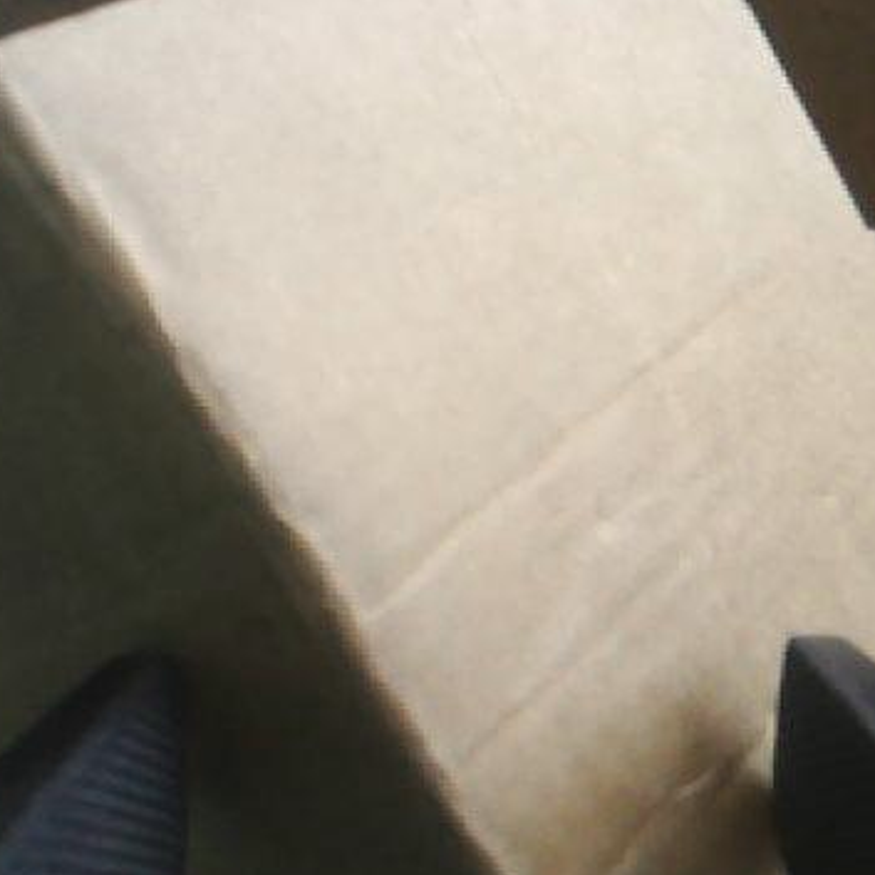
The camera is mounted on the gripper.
Input: Please estimate how far the box seen at (355,298) lies ahead of the gripper tips along its pointing axis. Answer in cm.
Output: 1.1
Input: What left/right and up/down correction puts the box seen at (355,298) dead ahead of the jaws? Answer in cm.
Output: left by 1.2, up by 4.1
